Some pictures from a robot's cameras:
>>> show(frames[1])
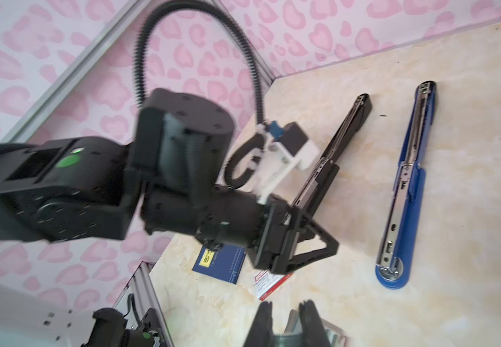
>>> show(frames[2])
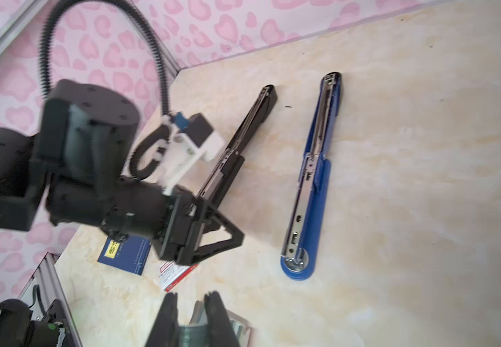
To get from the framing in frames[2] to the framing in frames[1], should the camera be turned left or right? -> left
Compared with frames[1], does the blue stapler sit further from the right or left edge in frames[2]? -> right
